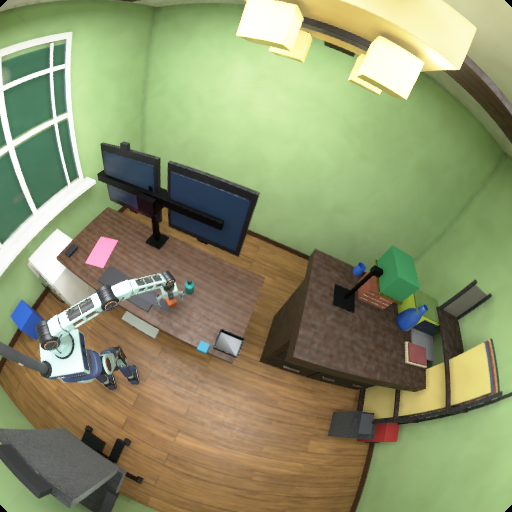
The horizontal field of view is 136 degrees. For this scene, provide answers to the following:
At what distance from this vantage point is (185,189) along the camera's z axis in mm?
1121

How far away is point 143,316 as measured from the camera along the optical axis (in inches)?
47.23

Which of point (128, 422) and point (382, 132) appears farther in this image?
point (382, 132)

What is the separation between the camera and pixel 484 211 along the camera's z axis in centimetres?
127.1

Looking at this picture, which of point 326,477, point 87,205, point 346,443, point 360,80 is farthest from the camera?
point 87,205

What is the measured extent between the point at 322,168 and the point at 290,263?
1.31m

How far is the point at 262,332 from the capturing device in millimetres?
2128

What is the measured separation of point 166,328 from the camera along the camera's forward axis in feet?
3.94

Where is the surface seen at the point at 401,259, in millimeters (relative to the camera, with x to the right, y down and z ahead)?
(867, 21, 1079)

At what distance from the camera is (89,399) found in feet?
3.93

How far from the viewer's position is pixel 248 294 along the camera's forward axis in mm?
1514

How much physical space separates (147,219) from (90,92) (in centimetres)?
181.9

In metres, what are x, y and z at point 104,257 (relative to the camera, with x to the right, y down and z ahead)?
(-1.147, 0.011, 1.349)

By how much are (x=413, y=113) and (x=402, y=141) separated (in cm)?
31.3

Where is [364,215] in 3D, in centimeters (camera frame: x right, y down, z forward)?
(123.4, -46.1, 220.5)

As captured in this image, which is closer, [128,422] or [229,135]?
[128,422]

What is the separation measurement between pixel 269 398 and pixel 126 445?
4.544 ft

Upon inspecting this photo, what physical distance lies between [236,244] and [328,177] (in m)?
1.37

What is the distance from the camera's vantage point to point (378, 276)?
1.16 m

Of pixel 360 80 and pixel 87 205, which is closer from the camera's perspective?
pixel 360 80

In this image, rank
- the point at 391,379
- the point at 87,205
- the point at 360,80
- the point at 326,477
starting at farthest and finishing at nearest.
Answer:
the point at 87,205
the point at 326,477
the point at 391,379
the point at 360,80

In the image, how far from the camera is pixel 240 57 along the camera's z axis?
139.5 cm

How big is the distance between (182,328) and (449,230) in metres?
2.90
